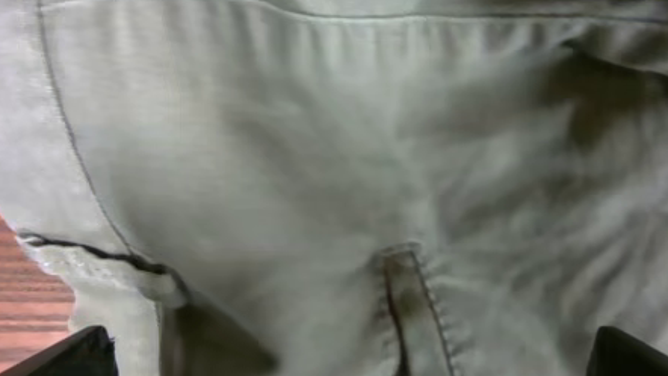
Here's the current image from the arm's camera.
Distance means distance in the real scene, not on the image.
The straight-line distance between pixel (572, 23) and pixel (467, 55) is thirty-three millimetres.
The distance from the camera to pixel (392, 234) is one hundred eighty-one millimetres.
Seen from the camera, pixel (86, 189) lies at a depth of one hundred fifty-four millimetres.
